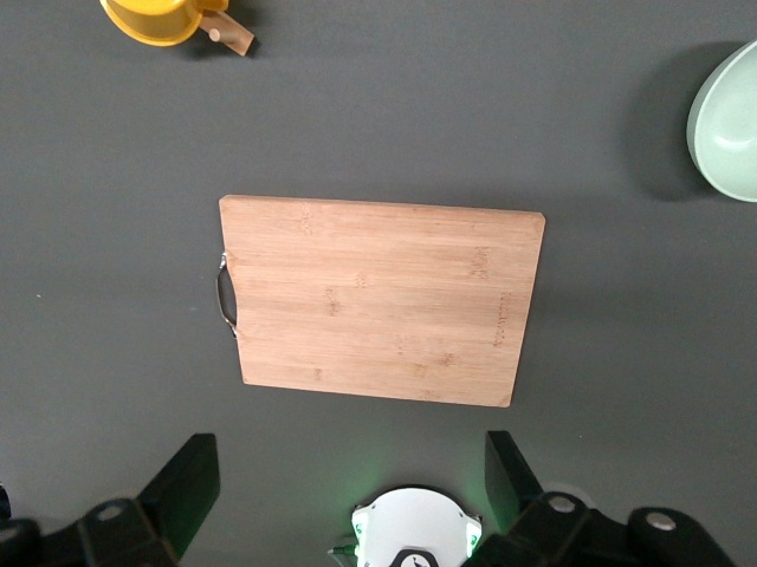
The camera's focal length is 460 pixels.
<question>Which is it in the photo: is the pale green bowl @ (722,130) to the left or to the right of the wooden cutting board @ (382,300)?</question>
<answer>right</answer>
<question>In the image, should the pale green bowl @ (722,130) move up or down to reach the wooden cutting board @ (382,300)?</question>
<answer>down</answer>
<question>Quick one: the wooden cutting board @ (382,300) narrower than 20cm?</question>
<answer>no</answer>
